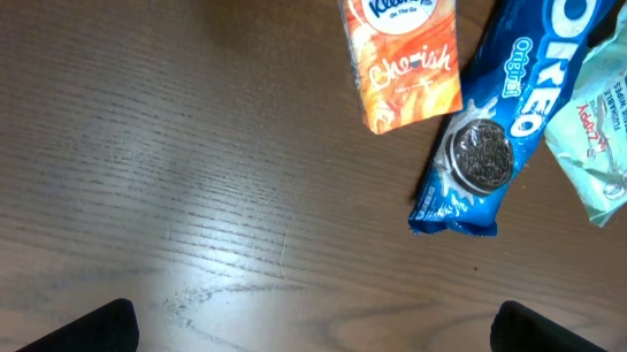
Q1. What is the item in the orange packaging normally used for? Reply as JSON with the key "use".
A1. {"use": "wiping the nose, face or hands"}

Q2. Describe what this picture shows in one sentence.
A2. Three colourful packets, one orange, one blue and one pale green, lie toward the upper right of a brown wood-grain surface, with two dark gripper tips at the bottom edge.

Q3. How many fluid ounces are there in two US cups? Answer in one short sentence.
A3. Two US cups hold 16 US fluid ounces.

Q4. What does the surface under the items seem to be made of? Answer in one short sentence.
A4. It seems to be made of wood, or something with a wood-grain finish.

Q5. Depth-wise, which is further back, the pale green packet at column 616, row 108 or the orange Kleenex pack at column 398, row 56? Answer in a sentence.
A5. The pale green packet is farther.

